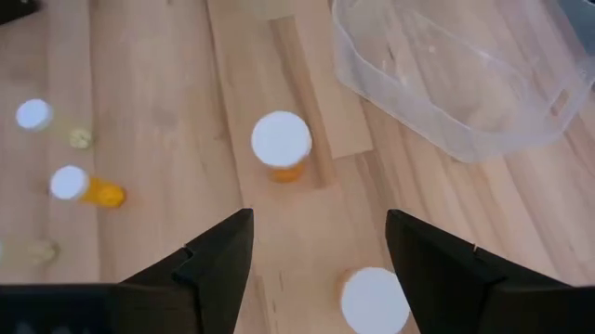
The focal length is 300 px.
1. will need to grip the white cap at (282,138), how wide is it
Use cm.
4.4
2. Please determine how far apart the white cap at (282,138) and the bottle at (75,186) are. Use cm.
16.3
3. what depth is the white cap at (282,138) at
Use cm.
22.9
